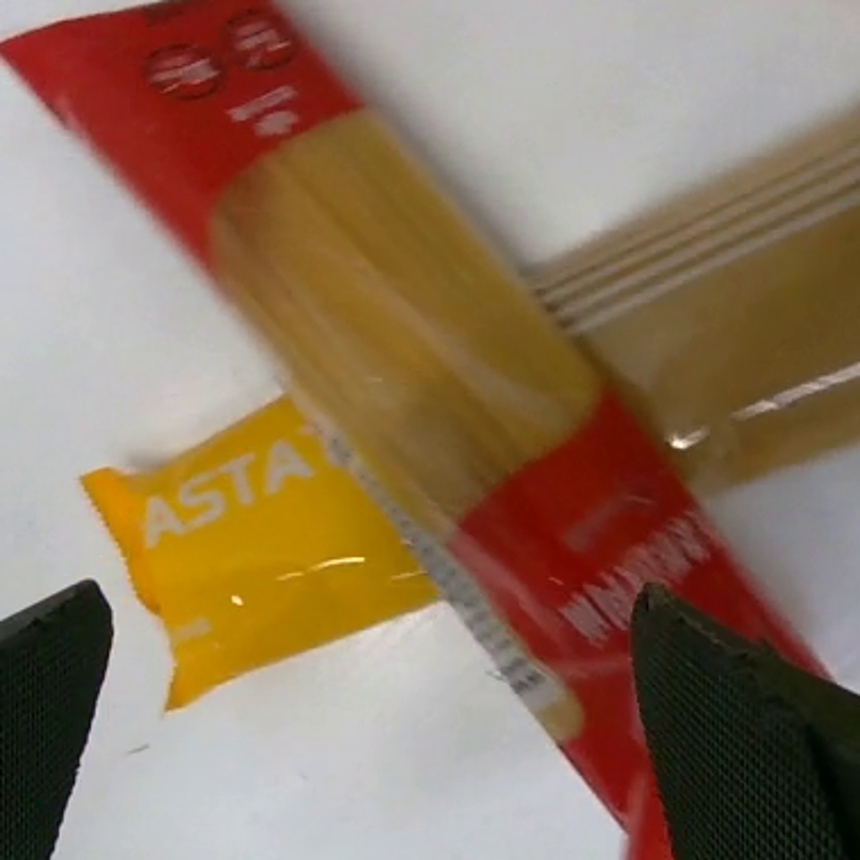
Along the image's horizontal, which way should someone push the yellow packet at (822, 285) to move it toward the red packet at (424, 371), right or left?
Left

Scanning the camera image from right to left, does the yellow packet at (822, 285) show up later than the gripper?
No

